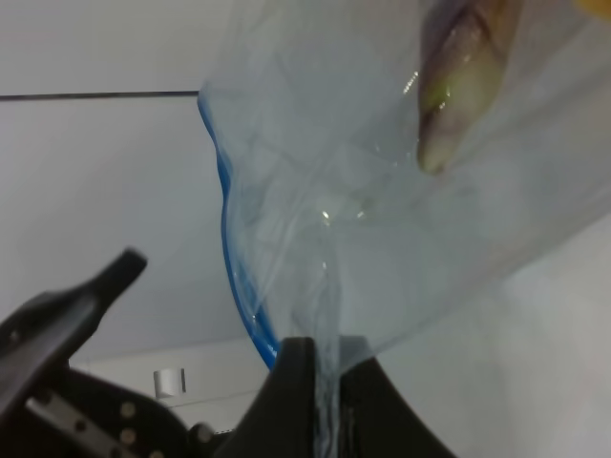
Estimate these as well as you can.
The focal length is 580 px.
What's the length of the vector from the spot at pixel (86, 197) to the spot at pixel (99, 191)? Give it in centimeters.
1.6 cm

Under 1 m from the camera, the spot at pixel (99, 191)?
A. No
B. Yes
B

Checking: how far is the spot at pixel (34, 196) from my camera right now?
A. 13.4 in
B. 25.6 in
B

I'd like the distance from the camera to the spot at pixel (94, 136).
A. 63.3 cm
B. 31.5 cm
A

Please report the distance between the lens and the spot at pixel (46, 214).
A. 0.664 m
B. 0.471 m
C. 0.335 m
A

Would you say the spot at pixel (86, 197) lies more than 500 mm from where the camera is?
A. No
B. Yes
B

